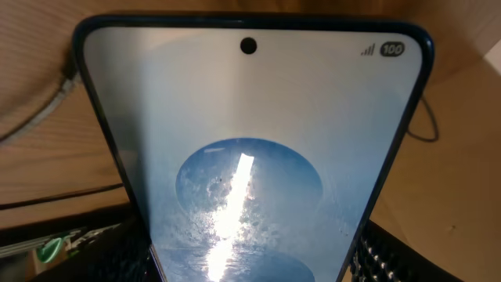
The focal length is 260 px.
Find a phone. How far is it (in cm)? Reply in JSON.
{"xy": [254, 106], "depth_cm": 6.6}
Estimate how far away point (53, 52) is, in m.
0.123
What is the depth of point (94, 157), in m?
0.241
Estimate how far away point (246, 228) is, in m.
0.090
